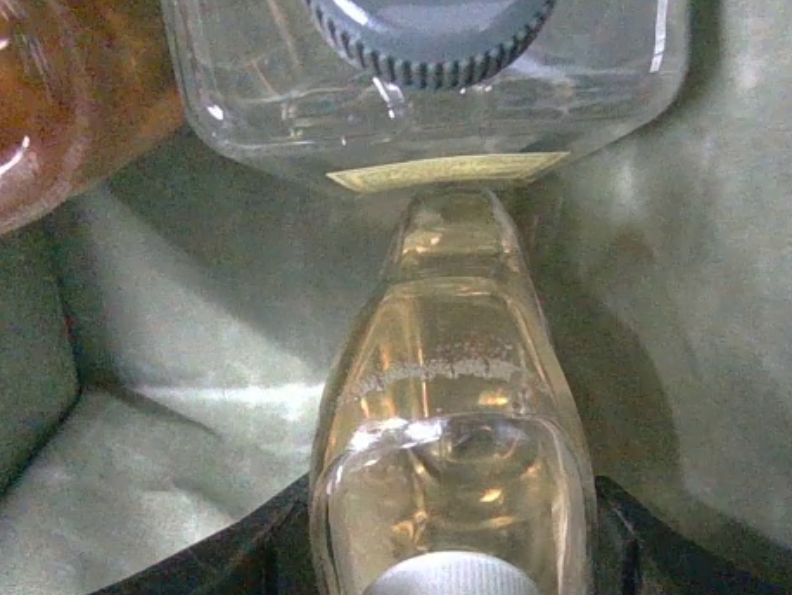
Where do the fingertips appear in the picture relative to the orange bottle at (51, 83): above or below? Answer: Below.
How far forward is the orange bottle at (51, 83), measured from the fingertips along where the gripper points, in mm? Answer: 12 mm.
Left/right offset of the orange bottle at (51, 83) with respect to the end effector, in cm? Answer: 5.9 cm left.
